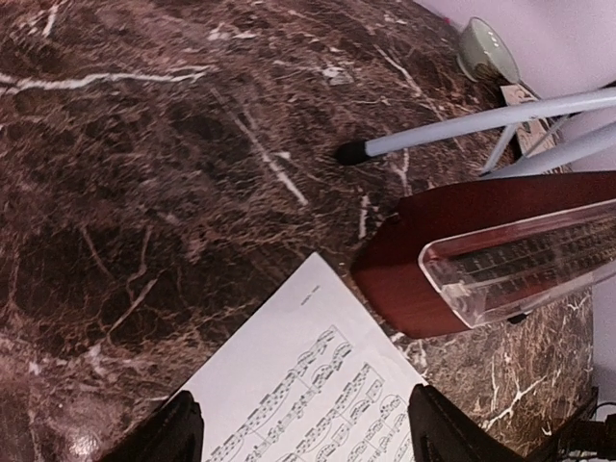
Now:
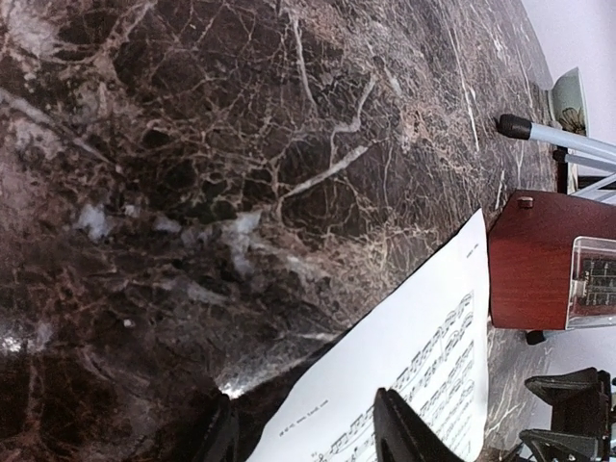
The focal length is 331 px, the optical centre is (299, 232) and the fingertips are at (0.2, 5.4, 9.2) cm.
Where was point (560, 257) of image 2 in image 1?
[412, 271]
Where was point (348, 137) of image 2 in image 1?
[139, 280]
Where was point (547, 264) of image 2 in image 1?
[406, 280]
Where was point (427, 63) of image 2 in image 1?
[207, 174]
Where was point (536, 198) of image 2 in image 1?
[404, 209]
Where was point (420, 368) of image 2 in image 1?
[278, 405]
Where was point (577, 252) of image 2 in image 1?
[429, 260]
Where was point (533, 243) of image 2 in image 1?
[387, 265]
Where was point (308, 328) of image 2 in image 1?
[153, 394]
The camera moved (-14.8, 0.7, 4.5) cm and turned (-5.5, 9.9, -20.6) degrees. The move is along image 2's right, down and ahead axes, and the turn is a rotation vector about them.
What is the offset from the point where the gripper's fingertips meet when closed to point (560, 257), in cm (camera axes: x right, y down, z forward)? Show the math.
Same point in image 1: (412, 271)
Lens distortion: too large to triangulate
Estimated depth: about 17.4 cm
Right of the camera: about 17.6 cm
Down from the camera: about 1.7 cm
Offset = (right, down, depth) - fingertips = (17.6, 1.7, 17.4) - (0.2, 5.4, 9.2) = (17.4, -3.7, 8.2) cm
Between the fingers? no
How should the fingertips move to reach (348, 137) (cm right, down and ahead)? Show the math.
Same point in image 1: (139, 280)
Lens distortion: too large to triangulate
Estimated depth: about 12.1 cm
Right of the camera: about 1.9 cm
Down from the camera: about -3.6 cm
Offset = (right, down, depth) - fingertips = (1.9, -3.6, 12.1) - (0.2, 5.4, 9.2) = (1.7, -9.0, 2.9) cm
Between the fingers? no
